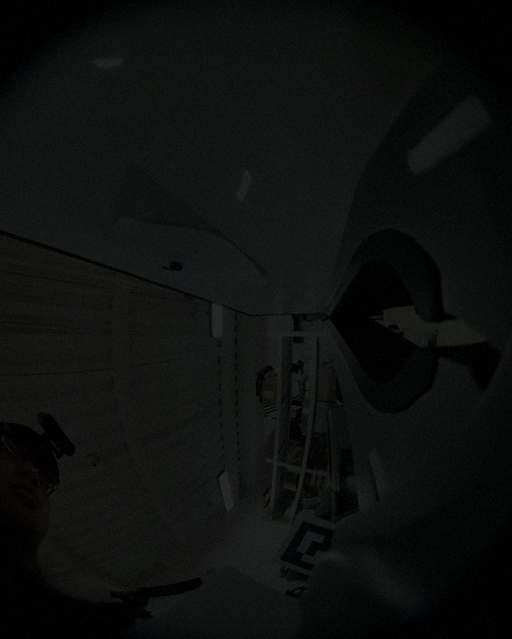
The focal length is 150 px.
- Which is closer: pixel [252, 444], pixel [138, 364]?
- It looks like pixel [138, 364] is nearer.
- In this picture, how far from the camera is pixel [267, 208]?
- Looks like 0.5 feet.
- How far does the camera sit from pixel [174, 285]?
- Around 1.4 feet.
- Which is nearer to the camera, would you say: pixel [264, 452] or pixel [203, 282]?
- Pixel [203, 282] sits closer.
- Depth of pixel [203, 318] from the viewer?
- Roughly 6.9 feet.
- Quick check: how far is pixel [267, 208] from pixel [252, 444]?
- Straight line: 11.6 feet.
